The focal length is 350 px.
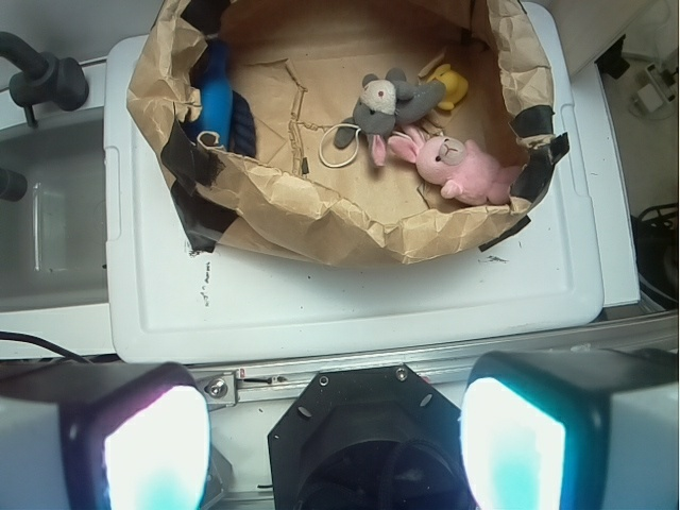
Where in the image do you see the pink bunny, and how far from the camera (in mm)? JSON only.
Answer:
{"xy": [458, 167], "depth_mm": 270}

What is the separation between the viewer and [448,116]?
300mm

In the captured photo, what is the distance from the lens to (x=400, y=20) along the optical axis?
0.30 meters

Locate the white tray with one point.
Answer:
(351, 298)

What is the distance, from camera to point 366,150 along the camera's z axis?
1.010 ft

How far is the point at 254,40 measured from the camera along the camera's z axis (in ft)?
1.03

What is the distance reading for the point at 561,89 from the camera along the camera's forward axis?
0.32m

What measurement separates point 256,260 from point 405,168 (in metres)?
0.15

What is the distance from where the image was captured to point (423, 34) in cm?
30.9

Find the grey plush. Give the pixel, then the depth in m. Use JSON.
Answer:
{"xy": [385, 104], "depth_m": 0.271}

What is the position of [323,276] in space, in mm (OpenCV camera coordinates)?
(0, 15, 313)

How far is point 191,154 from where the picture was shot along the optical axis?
0.21 metres

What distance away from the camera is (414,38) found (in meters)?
0.31

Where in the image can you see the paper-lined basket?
(319,219)

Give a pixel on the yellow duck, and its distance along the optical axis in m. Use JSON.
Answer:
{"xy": [454, 86], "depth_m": 0.287}

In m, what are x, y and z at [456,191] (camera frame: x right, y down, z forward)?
(0.103, -0.053, 0.269)
